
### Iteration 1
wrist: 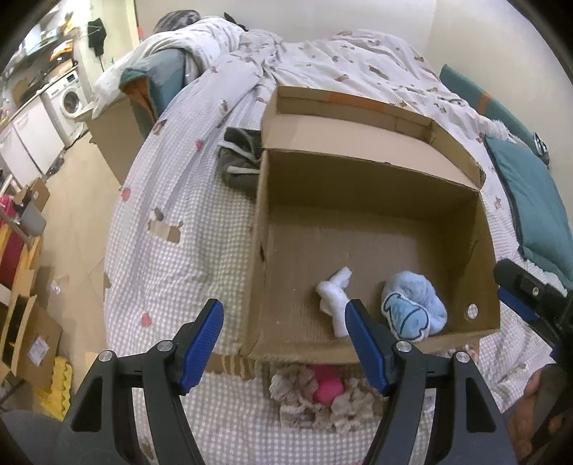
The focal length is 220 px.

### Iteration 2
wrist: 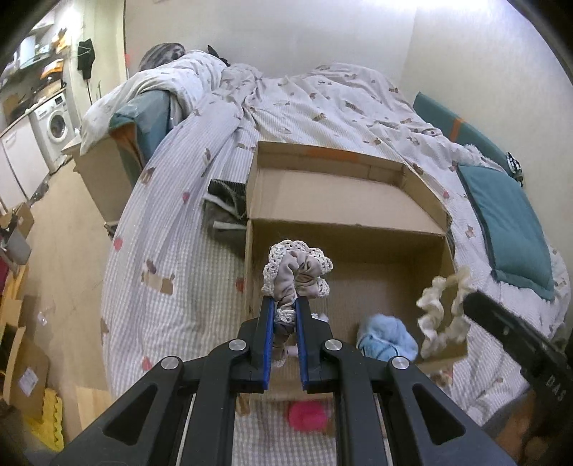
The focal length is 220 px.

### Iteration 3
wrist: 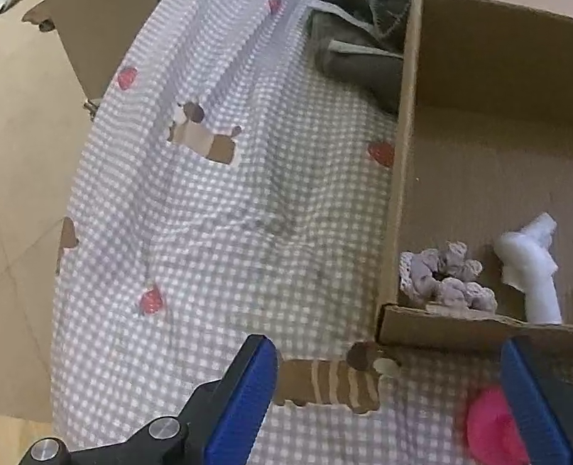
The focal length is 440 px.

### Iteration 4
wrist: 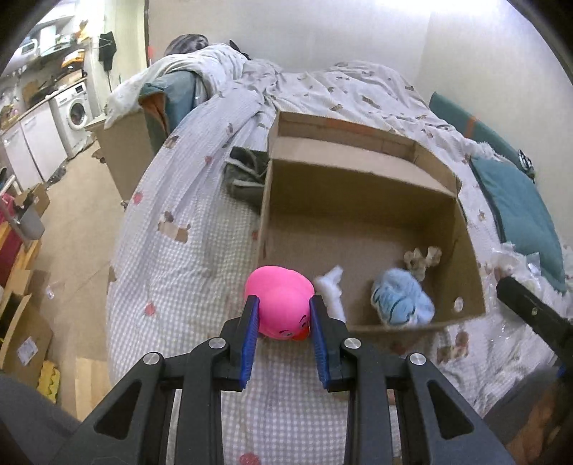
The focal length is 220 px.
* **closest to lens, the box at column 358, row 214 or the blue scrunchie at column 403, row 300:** The blue scrunchie
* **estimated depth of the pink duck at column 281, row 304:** 113 mm
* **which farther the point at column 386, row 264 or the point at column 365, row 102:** The point at column 365, row 102
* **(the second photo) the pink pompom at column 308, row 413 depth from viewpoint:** 199 mm
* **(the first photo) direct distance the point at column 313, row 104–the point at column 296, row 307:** 312 mm
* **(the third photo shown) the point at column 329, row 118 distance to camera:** 338 mm
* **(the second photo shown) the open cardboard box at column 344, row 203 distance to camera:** 293 mm
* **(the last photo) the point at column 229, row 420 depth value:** 163 mm
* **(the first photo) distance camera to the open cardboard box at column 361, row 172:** 216 mm
